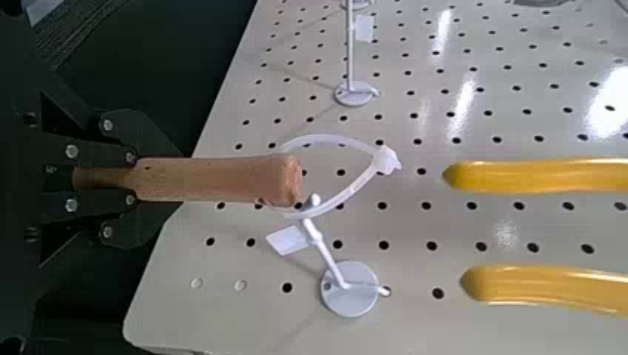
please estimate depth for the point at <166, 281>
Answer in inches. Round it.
8 inches
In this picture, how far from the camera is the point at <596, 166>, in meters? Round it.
0.11 meters
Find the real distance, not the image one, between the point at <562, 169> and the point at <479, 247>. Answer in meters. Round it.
0.09 meters
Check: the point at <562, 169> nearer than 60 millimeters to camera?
no
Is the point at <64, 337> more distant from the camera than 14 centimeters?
yes
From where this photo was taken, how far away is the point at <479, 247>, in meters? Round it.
0.19 meters
